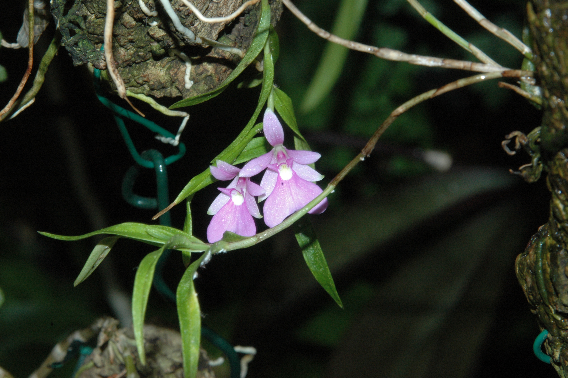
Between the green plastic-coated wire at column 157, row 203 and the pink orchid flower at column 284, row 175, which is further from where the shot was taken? The green plastic-coated wire
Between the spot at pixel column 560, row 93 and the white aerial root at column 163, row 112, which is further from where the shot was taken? The white aerial root at column 163, row 112
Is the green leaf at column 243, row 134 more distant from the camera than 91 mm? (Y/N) Y
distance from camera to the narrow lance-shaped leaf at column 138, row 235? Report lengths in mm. ~137 mm
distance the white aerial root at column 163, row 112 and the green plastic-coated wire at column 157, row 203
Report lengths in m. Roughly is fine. ~0.04 m
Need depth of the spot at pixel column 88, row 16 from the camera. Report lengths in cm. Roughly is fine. ~14 cm
